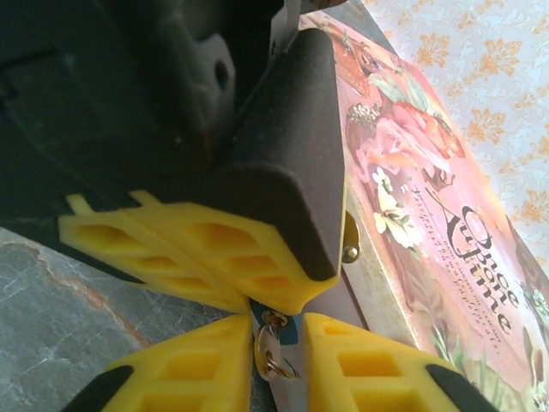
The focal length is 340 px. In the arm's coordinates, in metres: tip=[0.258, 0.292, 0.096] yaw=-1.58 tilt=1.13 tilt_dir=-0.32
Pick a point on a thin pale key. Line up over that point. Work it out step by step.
Thin pale key: at (273, 355)
Spot straight below the gripper: (276, 330)
Error right in the image ≈ 0.002 m
Error up in the image ≈ -0.006 m
Image right, in the arm's axes = (cos(yaw), sin(yaw)) = (cos(-1.58), sin(-1.58)) = (-0.009, -1.000)
Image up, in the arm's axes = (-sin(yaw), cos(yaw)) = (1.000, -0.009)
Move = error right * image right + error up * image up = 0.002 * (-0.009, -1.000) + (-0.006) * (1.000, -0.009) = (-0.006, -0.002) m
Goal = tip + move = (0.258, 0.292) + (-0.006, -0.002) = (0.252, 0.290) m
Distance to move = sqrt((-0.006)^2 + (-0.002)^2) = 0.006 m
Lined up before the move (within 0.02 m)? 0.006 < 0.02, so yes
